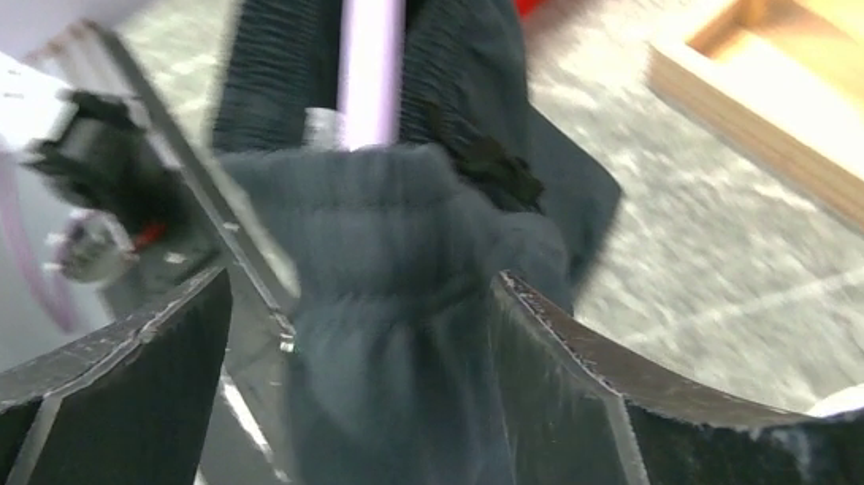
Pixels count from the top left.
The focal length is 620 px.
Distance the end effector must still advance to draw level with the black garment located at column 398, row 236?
20 millimeters
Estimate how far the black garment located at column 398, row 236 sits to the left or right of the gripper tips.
11 millimeters to the right
